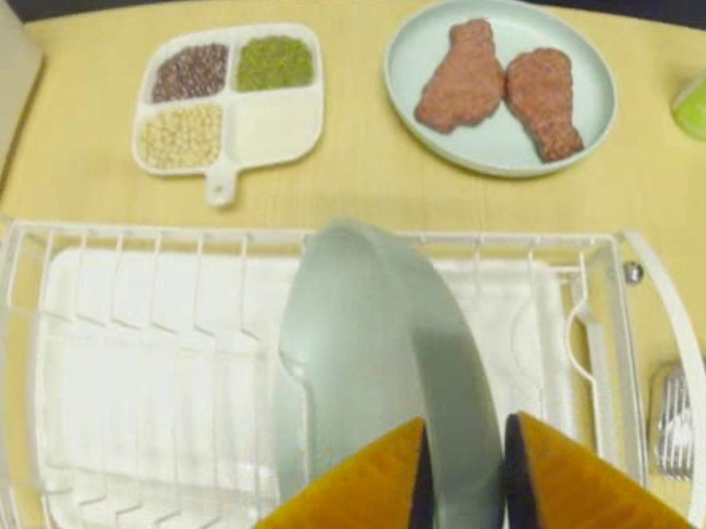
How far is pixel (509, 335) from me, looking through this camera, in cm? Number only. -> 34
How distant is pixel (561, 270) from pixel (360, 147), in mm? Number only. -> 193
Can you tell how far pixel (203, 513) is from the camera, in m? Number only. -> 0.29
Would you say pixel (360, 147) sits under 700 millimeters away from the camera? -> yes
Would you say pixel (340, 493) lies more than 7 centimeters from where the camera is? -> yes
